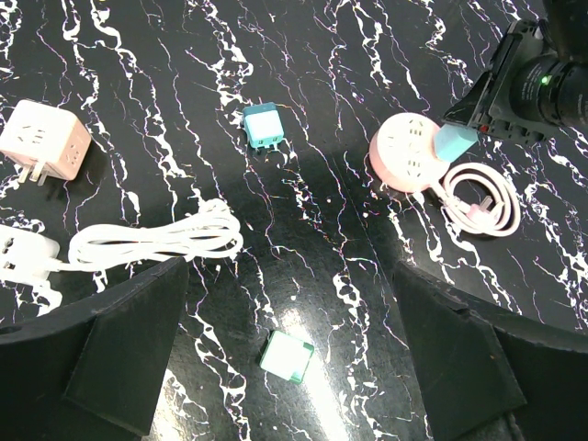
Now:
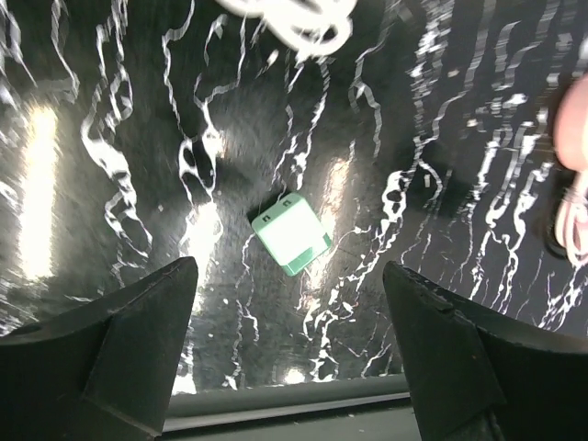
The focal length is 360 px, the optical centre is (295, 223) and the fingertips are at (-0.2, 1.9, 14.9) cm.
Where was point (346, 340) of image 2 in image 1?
[389, 411]
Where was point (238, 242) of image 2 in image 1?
[259, 381]
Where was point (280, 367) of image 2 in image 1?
out of view
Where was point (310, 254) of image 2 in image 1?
[304, 362]
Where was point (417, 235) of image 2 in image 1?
[384, 303]
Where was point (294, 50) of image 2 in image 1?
[226, 257]
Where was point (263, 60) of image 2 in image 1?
[213, 272]
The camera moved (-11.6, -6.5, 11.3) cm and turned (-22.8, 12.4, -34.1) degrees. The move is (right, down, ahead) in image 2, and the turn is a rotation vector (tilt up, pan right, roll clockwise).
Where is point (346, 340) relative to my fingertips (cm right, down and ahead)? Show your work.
Match in image 1: (389, 411)
Lens distortion: small
Without the rotation = (389, 411) rotated by (22.8, -12.4, 34.1) degrees = (239, 255)
Parallax in x = 239 - 346 = -107 px
Pixels from centre = 239 - 295 = -56 px
Depth = (focal length × move right - pixels from centre × move ahead) / parallax = (360 × (-11.6) - (-56) × 11.3) / (-107) = (-4176 - (-632.8)) / (-107) = -3543.2 / (-107) = 33.1 cm
Right of the camera = (x - centre x) × depth / focal length = (346 - 295) × 33.1 / 360 = 4.7 cm
Down from the camera = (y - centre y) × depth / focal length = (340 - 223) × 33.1 / 360 = 10.8 cm
From the fingertips = (right, down, depth) - fingertips = (4.7, 10.8, 33.1) - (-0.2, 1.9, 14.9) = (4.9, 8.9, 18.2) cm
Would the fingertips close on that exact spot? no
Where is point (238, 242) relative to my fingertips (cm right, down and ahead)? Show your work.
Match in image 1: (259, 381)
Lens distortion: small
Without the rotation = (259, 381) rotated by (22.8, -12.4, 34.1) degrees = (144, 172)
Parallax in x = 144 - 238 = -94 px
Pixels from centre = 144 - 295 = -151 px
Depth = (focal length × move right - pixels from centre × move ahead) / parallax = (360 × (-11.6) - (-151) × 11.3) / (-94) = (-4176 - (-1706.3)) / (-94) = -2469.7 / (-94) = 26.3 cm
Right of the camera = (x - centre x) × depth / focal length = (238 - 295) × 26.3 / 360 = -4.2 cm
Down from the camera = (y - centre y) × depth / focal length = (242 - 223) × 26.3 / 360 = 1.4 cm
From the fingertips = (right, down, depth) - fingertips = (-4.2, 1.4, 26.3) - (-0.2, 1.9, 14.9) = (-4.0, -0.5, 11.4) cm
Would the fingertips close on that exact spot? no
